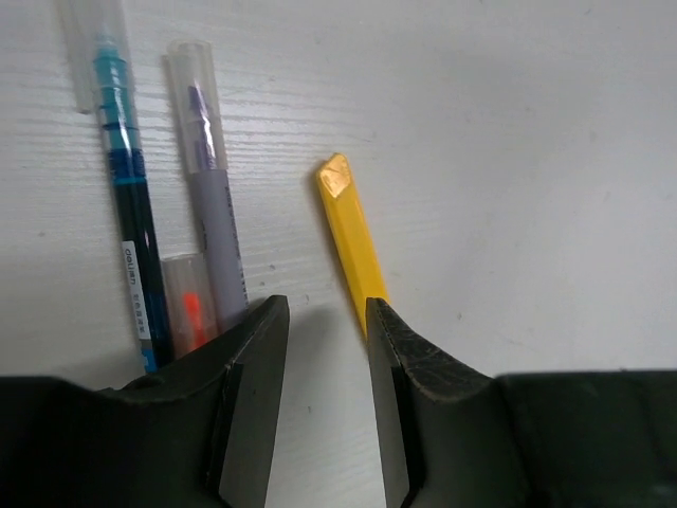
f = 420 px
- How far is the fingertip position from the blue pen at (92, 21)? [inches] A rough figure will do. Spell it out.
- Four inches.
